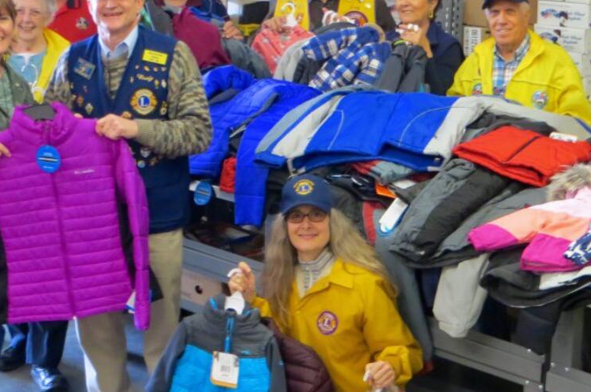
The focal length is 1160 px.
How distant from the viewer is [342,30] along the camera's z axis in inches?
186

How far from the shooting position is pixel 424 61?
4.64m

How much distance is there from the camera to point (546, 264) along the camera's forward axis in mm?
3235

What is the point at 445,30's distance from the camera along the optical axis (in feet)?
18.1

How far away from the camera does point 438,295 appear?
3.54 meters

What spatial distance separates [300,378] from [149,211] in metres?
0.87

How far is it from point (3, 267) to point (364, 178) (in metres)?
1.23

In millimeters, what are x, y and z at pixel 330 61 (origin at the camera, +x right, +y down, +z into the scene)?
(141, -541, 4701)

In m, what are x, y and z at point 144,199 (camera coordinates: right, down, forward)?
(-0.50, 0.01, 3.89)

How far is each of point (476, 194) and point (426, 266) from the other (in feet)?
0.94

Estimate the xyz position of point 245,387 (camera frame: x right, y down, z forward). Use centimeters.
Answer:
(-15, 58, 352)

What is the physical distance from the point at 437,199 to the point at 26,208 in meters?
1.33

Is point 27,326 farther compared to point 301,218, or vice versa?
point 27,326

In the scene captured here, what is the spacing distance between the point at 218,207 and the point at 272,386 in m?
1.67

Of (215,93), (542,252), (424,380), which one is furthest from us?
(215,93)

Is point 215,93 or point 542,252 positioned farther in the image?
point 215,93

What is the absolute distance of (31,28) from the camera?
4628 mm

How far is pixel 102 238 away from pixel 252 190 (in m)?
0.61

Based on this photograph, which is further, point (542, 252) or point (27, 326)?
point (27, 326)

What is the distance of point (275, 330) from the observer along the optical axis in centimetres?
359

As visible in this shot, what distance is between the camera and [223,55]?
519 centimetres

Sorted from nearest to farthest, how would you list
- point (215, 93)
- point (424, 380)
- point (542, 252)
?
point (542, 252)
point (424, 380)
point (215, 93)

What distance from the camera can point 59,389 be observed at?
4698mm
